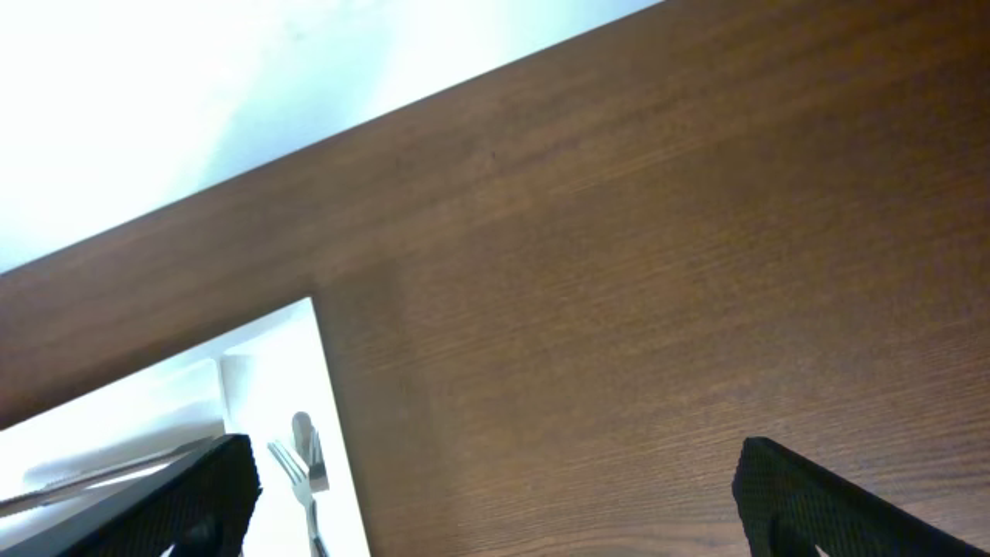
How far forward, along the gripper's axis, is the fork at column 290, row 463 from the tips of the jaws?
The fork at column 290, row 463: 23.5 cm.
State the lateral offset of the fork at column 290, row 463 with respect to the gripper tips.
Just about 16.6 cm left.
